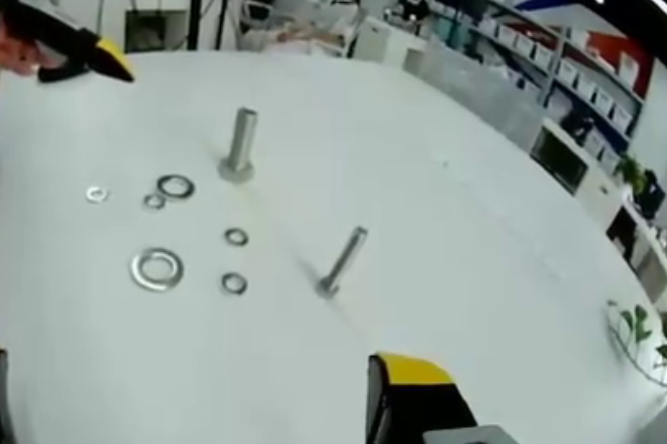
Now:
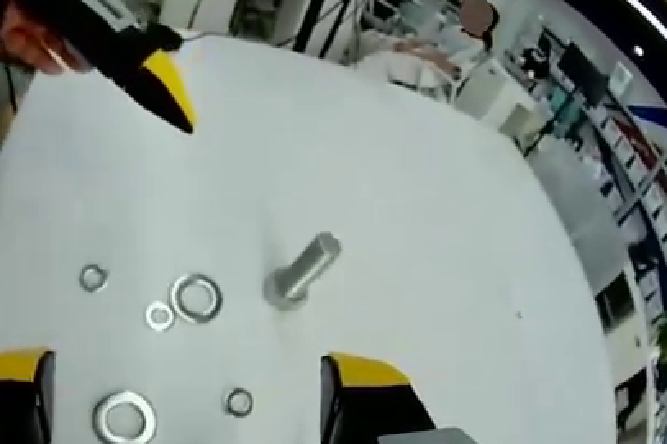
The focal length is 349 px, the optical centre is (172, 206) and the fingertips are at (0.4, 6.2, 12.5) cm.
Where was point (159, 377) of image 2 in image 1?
[169, 235]
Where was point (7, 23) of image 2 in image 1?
out of view
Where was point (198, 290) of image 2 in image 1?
[174, 183]
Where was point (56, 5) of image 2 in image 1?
[35, 16]
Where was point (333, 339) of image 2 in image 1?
[286, 192]
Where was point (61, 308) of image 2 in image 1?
[79, 217]
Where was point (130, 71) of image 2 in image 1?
[88, 52]
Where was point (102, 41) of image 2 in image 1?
[67, 38]
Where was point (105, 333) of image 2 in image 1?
[117, 221]
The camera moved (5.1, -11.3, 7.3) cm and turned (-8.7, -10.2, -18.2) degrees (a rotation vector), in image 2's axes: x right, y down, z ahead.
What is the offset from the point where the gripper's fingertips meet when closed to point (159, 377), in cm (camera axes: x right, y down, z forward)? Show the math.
In image 1: (169, 235)
Lens distortion: too large to triangulate
Estimated depth ≈ 18.9 cm
Right of the camera ≈ -0.8 cm
Down from the camera ≈ 10.2 cm
Offset = (right, down, depth) - fingertips = (-0.8, 10.2, 18.9) - (0.4, 6.2, 12.5) = (-1.2, 4.0, 6.4) cm
Between the fingers? no
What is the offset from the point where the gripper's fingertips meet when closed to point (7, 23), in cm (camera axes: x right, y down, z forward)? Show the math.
In image 1: out of view, so can't triangulate
Estimated depth ≈ 18.0 cm
Right of the camera ≈ -10.4 cm
Down from the camera ≈ -11.5 cm
Offset = (right, down, depth) - fingertips = (-10.4, -11.5, 18.0) - (0.4, 6.2, 12.5) = (-10.8, -17.7, 5.5) cm
Between the fingers? no
